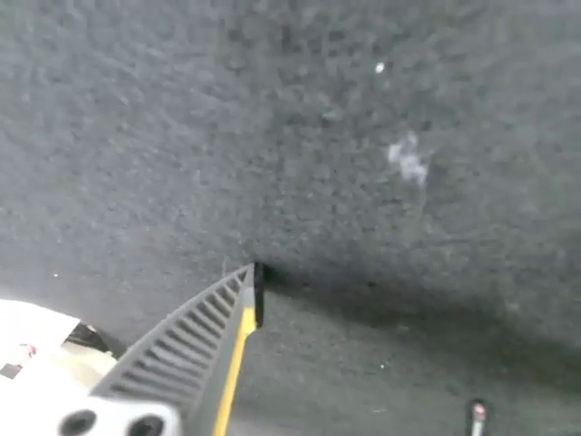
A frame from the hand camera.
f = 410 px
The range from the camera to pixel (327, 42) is 2.9 inches.
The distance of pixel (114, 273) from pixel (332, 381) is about 3.9 inches.
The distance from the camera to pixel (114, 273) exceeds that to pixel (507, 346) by 2.1 inches.
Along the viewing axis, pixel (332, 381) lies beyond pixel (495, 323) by 2.4 inches.
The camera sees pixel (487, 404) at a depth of 5.5 inches.
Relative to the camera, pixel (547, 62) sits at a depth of 2.5 inches.
